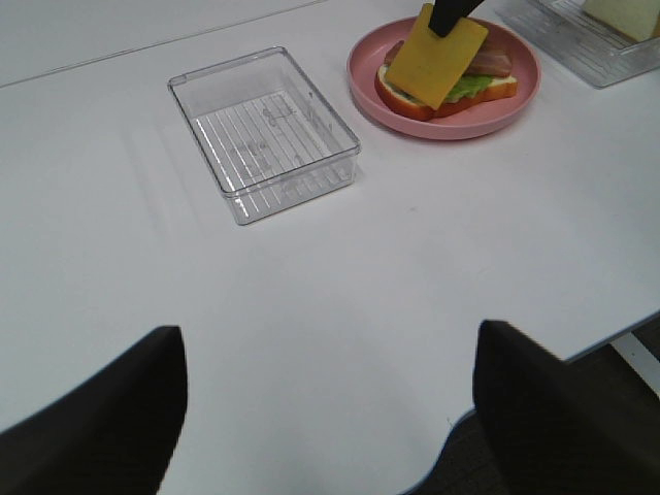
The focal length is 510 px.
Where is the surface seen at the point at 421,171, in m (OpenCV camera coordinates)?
(0.092, -0.053, 0.503)

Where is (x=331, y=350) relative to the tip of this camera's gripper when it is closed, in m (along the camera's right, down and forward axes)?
(0.003, 0.063, 0.264)

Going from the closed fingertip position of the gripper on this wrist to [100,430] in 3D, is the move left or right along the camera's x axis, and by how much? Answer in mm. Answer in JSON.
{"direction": "left", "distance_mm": 35}

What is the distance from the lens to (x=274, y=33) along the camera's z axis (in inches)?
26.66

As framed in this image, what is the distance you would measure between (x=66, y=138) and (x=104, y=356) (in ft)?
0.91

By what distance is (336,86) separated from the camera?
0.60 metres

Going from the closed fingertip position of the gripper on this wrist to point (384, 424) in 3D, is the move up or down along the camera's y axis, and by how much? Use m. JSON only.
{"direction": "down", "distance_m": 0.104}

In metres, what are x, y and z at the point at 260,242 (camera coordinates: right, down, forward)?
(-0.060, 0.016, 0.453)

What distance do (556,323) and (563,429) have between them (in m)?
0.34

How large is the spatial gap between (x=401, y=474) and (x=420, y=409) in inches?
1.74

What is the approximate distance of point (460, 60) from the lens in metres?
0.51

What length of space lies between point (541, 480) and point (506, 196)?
416mm

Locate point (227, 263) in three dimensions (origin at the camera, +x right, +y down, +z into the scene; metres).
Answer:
(-0.087, 0.033, 0.440)

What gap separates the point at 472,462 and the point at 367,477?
2.613 feet

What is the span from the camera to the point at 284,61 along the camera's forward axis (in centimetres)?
56.0

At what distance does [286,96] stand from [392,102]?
125mm

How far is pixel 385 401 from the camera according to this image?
358 mm

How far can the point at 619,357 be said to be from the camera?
1119 mm

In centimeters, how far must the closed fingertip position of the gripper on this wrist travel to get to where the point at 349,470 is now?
24.5

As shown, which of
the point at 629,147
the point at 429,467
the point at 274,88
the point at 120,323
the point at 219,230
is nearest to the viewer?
the point at 429,467

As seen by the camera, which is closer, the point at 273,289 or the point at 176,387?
the point at 176,387

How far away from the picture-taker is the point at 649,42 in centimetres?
54.6

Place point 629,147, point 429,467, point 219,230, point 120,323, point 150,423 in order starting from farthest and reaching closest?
point 629,147 > point 219,230 > point 120,323 > point 429,467 > point 150,423

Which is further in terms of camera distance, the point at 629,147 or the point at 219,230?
the point at 629,147

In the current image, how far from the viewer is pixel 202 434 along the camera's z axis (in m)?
0.35

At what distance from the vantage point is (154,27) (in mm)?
696

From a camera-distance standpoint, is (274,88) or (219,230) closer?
(219,230)
